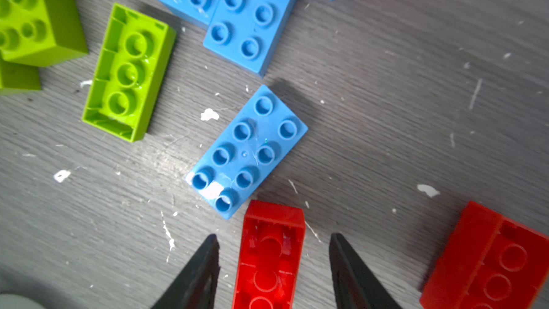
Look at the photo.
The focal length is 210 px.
[request] To get to the red studded plastic brick near (273, 231) in this view, which way must the lime green brick near (139, 38) slide, left or right?
[reply] right
[request] To end up at the lime green brick near (139, 38), should the blue brick near (265, 131) be nudged left or right?
[reply] left
[request] Taking the lime green brick near (139, 38) as the starting point, is the blue brick near (265, 131) up or down in the frame?
[reply] down
[request] What vertical direction in the picture is the lime green brick near (139, 38) from the red studded plastic brick near (273, 231), up or down?
[reply] up
